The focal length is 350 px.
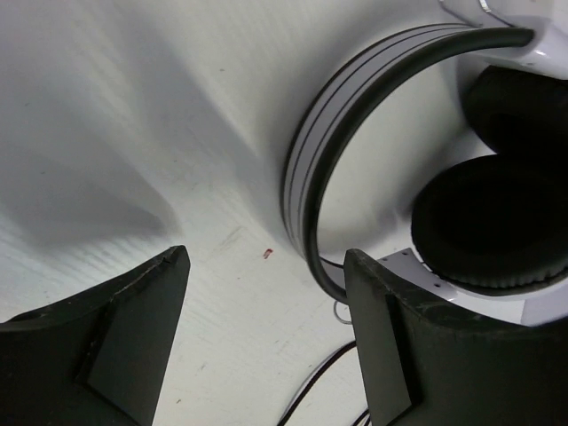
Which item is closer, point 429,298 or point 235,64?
point 429,298

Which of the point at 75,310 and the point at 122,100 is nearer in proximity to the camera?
the point at 75,310

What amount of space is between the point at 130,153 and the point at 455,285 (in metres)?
0.183

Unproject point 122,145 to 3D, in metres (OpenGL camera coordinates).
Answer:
(-0.057, 0.026, -0.127)

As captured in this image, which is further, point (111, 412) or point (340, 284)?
point (340, 284)

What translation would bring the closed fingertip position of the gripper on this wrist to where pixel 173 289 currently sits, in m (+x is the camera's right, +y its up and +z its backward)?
(-0.034, -0.011, 0.017)

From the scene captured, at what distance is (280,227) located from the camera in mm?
192

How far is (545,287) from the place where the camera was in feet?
0.572

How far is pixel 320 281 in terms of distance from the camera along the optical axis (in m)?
0.176

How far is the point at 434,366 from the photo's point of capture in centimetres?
6.4

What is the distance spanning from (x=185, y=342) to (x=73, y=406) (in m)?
0.130

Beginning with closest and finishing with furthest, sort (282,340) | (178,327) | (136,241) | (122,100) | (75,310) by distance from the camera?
(75,310)
(122,100)
(136,241)
(178,327)
(282,340)

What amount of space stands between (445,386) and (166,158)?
11.9cm

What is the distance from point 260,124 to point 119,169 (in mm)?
61

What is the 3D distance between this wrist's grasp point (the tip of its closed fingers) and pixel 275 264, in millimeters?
58

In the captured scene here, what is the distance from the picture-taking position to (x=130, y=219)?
143mm

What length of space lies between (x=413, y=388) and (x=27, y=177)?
13.1cm

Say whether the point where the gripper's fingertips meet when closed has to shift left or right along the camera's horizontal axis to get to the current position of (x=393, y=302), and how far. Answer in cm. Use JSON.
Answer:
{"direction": "right", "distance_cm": 3.5}

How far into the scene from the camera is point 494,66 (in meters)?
0.184

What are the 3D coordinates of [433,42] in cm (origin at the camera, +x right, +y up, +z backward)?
(6.1, 6.8, -13.4)

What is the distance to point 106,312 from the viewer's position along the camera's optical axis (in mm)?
83

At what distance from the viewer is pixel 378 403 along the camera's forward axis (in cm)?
10.0

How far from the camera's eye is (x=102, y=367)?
8.0 centimetres

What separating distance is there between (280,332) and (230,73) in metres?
0.177

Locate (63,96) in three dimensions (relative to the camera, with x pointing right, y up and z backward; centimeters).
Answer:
(-6.8, 3.8, -11.0)

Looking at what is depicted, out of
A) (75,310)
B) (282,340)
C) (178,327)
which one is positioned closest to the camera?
(75,310)

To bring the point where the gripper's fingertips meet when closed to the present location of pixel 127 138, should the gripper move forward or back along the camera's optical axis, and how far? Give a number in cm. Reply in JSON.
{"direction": "back", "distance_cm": 2.3}
